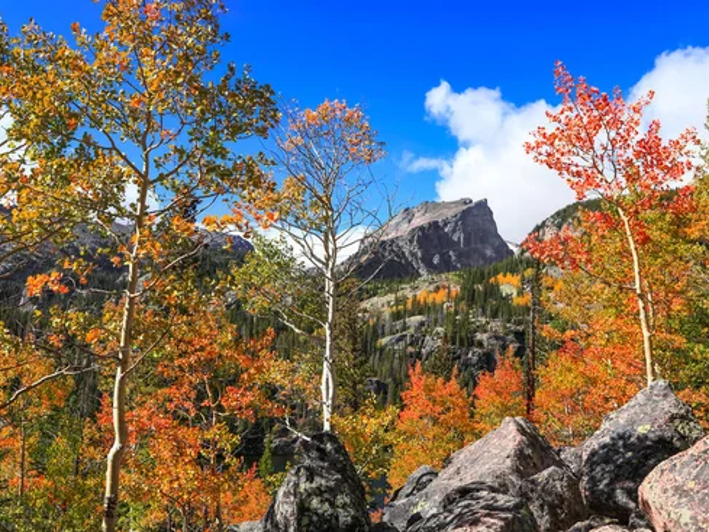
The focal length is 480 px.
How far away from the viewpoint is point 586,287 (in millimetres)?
28084

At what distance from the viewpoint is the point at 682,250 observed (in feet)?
72.1

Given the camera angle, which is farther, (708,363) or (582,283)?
(582,283)

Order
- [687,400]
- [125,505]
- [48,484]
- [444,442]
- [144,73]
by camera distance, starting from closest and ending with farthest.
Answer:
[144,73] → [687,400] → [48,484] → [125,505] → [444,442]

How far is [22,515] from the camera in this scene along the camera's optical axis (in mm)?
23312

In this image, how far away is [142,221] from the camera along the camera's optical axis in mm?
9351

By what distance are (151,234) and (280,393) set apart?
29.9 feet

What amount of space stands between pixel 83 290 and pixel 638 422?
503 inches

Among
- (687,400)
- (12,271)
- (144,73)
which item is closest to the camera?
(144,73)

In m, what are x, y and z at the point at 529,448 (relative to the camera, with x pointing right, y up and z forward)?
(4.83, -5.05, 13.42)

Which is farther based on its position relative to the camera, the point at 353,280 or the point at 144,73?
the point at 353,280

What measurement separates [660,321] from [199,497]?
2055cm

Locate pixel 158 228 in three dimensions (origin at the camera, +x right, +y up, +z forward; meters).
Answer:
(-4.00, 0.77, 9.75)

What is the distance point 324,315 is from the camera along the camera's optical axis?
56.6ft

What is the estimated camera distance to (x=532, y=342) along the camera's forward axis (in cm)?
4057

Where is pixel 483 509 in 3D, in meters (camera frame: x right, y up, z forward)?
(2.34, -4.43, 8.82)

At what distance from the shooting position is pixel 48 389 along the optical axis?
3203 centimetres

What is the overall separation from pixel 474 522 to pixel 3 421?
79.6 ft

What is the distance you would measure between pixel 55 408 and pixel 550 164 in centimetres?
4434

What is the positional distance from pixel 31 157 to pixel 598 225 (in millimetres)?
17309

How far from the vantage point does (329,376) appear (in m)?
15.3

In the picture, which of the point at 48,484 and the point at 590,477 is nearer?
the point at 590,477

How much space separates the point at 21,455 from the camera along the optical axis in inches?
1329
